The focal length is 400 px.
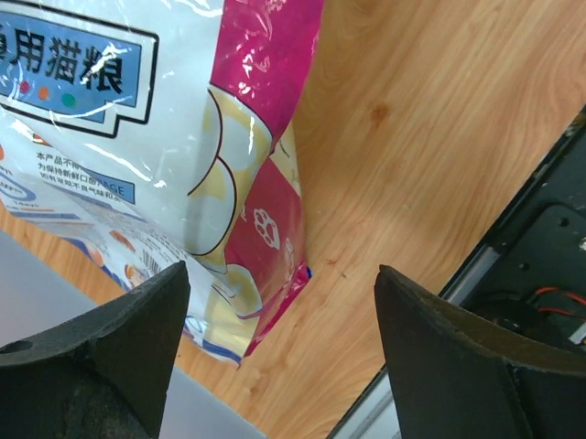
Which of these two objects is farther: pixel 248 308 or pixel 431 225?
pixel 431 225

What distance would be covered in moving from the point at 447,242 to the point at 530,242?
0.057 metres

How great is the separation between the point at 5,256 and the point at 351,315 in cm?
47.2

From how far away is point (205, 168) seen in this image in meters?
0.119

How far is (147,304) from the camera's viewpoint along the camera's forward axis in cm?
10.0

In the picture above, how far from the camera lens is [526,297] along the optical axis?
287 mm

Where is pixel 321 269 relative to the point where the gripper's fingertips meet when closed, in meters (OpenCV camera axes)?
(0.030, 0.026, 0.209)

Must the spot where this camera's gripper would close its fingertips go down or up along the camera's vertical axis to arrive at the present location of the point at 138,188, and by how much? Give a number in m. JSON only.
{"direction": "up", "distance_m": 0.029}

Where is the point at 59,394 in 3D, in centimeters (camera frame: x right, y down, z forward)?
(-3.6, 2.7, 5.9)

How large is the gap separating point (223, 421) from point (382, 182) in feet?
1.068

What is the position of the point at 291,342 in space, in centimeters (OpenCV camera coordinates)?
(-0.2, 12.1, 38.8)

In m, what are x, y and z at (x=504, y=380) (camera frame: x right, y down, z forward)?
(0.033, 0.025, 0.063)

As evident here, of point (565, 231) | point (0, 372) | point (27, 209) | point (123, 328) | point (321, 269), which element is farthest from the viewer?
point (321, 269)

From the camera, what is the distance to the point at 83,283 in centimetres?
47.1

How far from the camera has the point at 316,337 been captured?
37.7cm

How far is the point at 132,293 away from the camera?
0.107 m

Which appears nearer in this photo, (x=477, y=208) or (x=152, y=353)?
(x=152, y=353)

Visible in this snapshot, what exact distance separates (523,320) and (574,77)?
16.6cm

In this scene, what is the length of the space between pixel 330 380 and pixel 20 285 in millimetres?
408

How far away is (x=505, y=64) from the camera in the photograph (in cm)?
27.2

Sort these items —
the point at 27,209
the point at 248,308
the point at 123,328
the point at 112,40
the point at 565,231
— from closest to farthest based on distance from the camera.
the point at 123,328, the point at 112,40, the point at 248,308, the point at 27,209, the point at 565,231

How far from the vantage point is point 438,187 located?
0.307 metres

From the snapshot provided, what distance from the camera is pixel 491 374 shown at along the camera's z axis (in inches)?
2.61

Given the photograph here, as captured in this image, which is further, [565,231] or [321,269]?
[321,269]

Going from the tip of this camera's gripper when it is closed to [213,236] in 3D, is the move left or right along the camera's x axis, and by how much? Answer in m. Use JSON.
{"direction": "left", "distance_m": 0.022}

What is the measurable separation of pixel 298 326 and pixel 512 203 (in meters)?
0.213

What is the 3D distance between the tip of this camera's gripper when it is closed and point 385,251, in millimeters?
202
